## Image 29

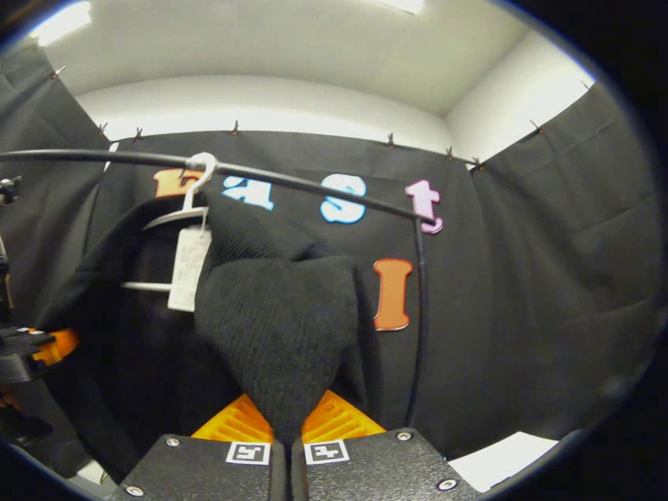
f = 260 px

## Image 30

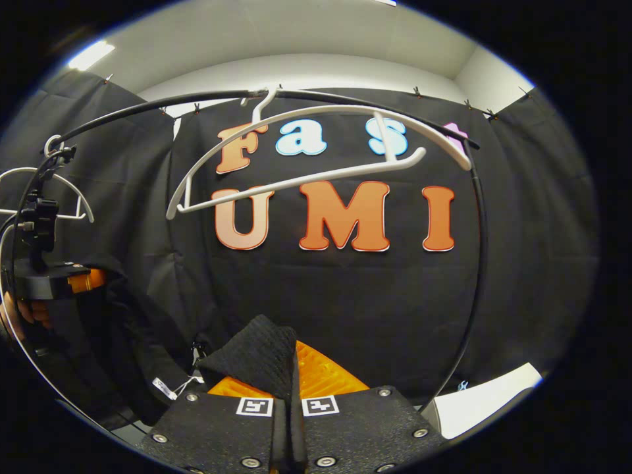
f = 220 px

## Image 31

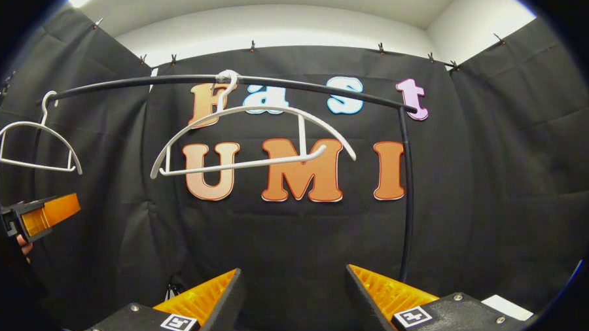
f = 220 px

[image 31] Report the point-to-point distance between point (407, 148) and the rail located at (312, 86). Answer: 27 centimetres
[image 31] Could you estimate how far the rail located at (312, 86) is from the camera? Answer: 40 centimetres
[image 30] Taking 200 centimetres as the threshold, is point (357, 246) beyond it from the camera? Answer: no
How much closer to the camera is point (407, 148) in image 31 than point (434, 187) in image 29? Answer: 72 centimetres
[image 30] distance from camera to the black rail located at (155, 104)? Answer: 20 centimetres
